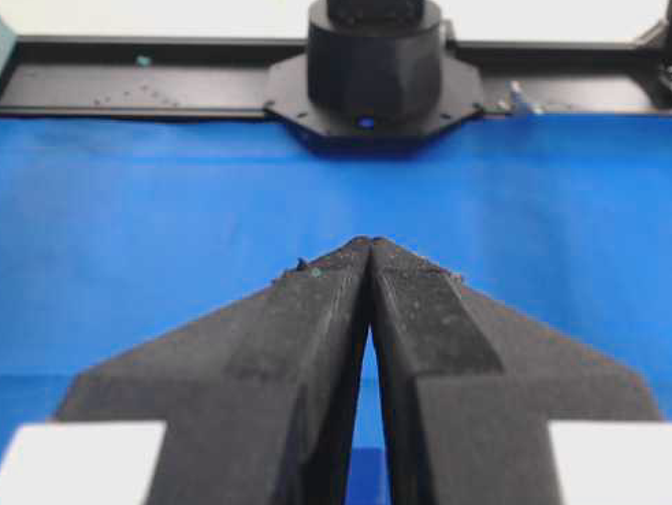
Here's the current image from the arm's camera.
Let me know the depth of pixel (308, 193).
About 699 mm
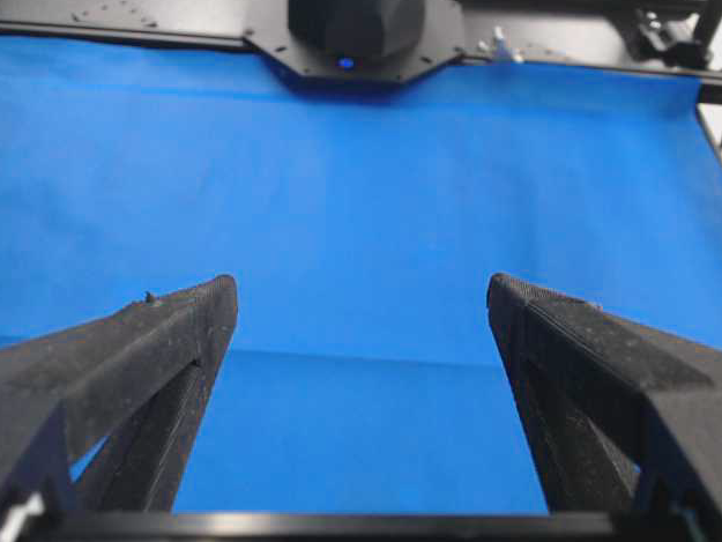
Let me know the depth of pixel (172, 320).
About 127 mm
